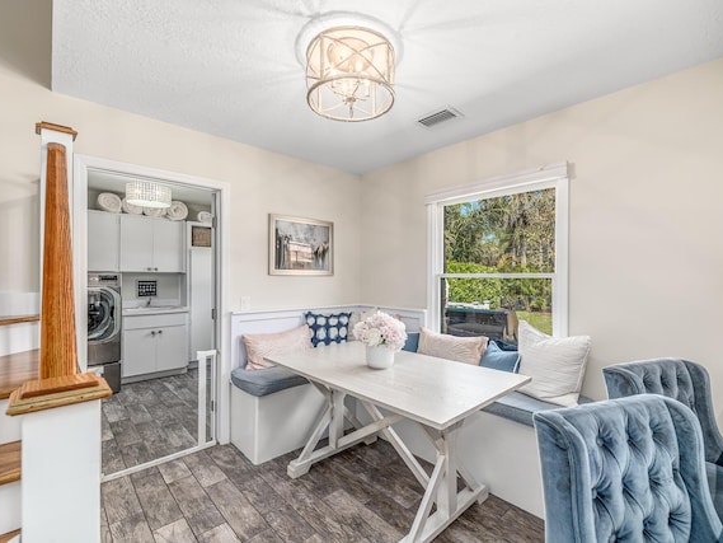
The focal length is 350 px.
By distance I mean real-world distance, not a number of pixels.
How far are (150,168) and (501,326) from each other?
2.92m

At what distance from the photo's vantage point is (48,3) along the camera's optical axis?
174 cm

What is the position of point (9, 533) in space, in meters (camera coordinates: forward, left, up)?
(1.01, 0.98, -0.73)

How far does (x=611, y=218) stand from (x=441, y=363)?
1425 mm

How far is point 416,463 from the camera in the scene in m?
2.05

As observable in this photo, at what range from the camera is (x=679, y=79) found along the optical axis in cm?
189

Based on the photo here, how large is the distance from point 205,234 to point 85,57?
11.5ft

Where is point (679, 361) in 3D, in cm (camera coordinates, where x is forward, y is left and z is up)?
(152, -144, -41)

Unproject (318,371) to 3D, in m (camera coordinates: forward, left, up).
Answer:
(2.12, 0.26, -0.61)

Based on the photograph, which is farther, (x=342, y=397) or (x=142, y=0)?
(x=342, y=397)

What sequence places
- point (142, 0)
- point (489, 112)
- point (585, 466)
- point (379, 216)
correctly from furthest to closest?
point (379, 216) > point (489, 112) > point (142, 0) > point (585, 466)

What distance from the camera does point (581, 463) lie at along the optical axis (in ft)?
2.54

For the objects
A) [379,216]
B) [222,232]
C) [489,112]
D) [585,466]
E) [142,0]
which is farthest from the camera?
[379,216]

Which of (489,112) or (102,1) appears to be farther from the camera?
(489,112)

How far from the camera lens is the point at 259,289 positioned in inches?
124

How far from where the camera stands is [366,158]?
11.1 feet

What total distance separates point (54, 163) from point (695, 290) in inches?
119

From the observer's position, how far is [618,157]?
2.10m

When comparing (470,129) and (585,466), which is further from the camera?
(470,129)

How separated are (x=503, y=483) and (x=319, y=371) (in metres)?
1.33

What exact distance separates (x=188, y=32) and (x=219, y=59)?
20 centimetres

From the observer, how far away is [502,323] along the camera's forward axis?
8.99 feet

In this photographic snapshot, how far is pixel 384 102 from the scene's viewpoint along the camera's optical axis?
223 cm
